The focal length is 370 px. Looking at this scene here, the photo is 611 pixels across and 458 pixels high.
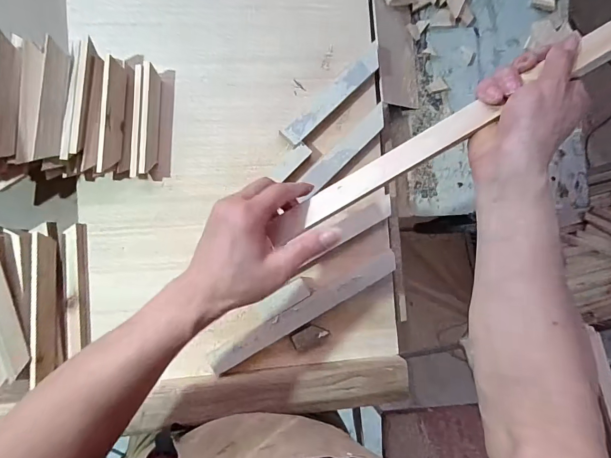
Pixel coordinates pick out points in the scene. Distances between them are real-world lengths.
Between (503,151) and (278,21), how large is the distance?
407mm

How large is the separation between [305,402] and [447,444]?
1.247 ft

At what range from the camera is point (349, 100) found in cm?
56.2

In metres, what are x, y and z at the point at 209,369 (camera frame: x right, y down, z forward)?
(-0.130, 0.191, 0.497)

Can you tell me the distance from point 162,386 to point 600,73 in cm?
249.7

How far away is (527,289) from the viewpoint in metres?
0.31

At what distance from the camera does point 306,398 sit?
480 millimetres

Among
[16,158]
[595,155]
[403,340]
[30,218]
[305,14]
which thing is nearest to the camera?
[16,158]

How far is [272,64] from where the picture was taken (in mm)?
550

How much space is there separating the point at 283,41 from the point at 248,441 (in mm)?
532

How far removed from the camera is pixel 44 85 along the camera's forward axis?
44.0 centimetres

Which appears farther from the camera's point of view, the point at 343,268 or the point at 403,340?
the point at 403,340

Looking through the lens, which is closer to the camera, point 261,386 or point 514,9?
point 261,386

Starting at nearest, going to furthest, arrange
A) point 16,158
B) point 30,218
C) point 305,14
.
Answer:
1. point 16,158
2. point 30,218
3. point 305,14

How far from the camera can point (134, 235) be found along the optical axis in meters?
0.50

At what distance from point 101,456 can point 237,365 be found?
0.19 m

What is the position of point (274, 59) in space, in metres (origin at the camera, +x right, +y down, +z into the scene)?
(-0.046, -0.255, 0.553)

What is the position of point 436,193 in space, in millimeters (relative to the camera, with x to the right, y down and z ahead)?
(214, -59, 603)

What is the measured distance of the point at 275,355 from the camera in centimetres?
50.4

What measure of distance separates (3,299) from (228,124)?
359 millimetres

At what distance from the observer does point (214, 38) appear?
53.9cm

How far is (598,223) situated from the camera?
48.54 inches

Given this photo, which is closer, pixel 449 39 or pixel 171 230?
pixel 171 230
